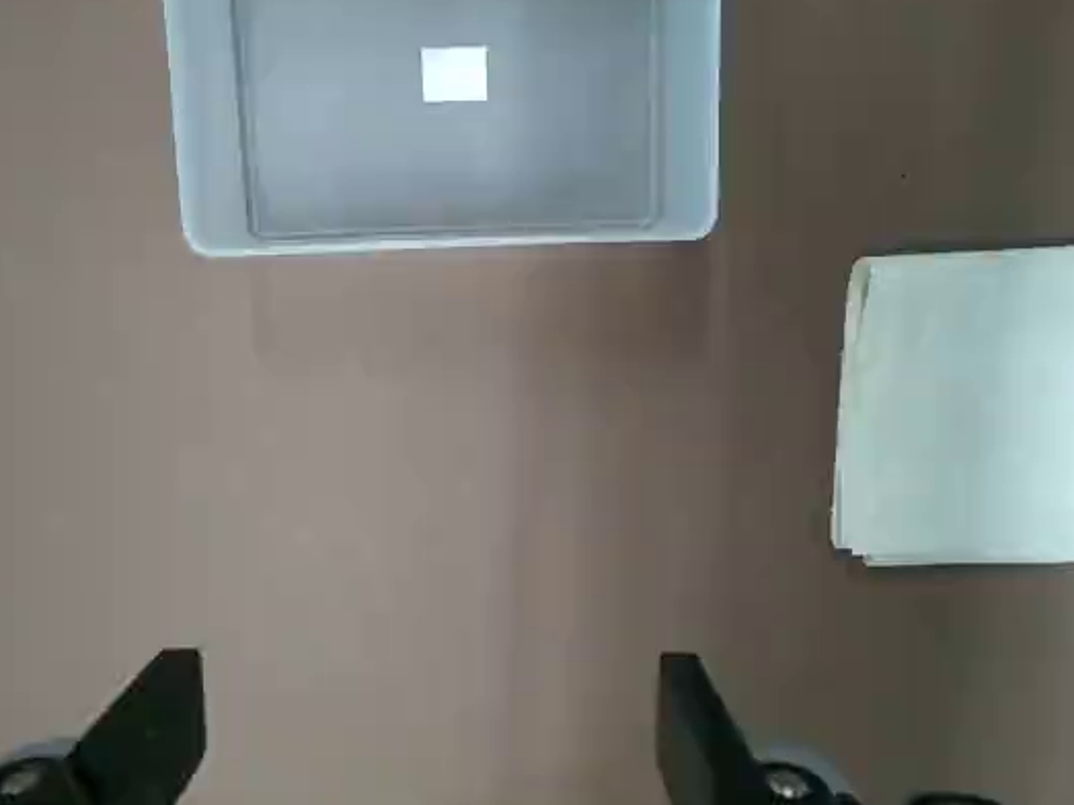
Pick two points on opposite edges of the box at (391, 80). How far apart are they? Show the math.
Physical size ≈ 32.2 cm
Edge pixels: (171, 80), (717, 80)
Size in pixels = 717 - 171 = 546 px
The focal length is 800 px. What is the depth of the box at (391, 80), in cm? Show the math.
Depth = focal length · physical size / size in pixels = 800 · 32.2 / 546 = 47.2 cm
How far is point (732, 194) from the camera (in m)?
0.575
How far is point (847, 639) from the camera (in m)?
0.636
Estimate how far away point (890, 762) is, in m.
0.654
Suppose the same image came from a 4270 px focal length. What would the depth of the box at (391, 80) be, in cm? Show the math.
Depth = focal length · physical size / size in pixels = 4270 · 32.2 / 546 = 251.8 cm
